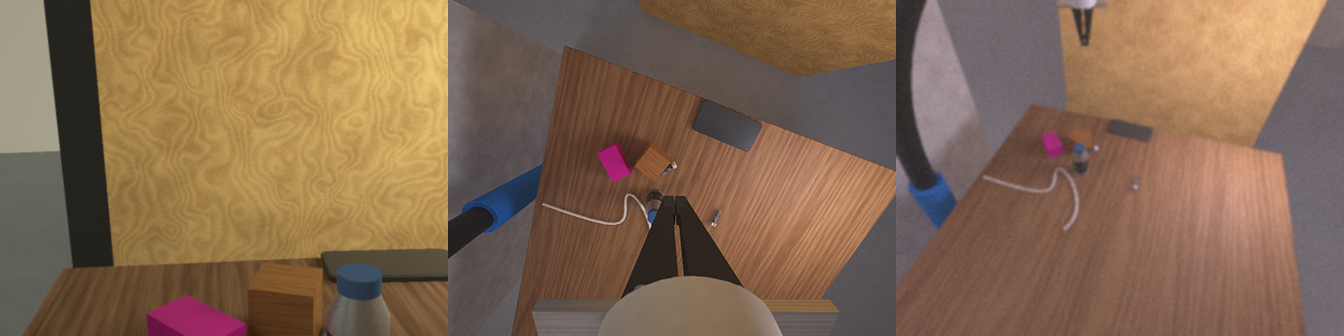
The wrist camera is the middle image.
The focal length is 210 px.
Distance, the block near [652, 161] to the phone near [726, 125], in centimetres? 19.1 cm
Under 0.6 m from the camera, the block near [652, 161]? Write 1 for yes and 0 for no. 1
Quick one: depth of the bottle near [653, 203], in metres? 0.450 m
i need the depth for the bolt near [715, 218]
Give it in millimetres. 547 mm
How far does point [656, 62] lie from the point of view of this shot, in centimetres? 109.5 cm
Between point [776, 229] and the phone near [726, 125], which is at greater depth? point [776, 229]
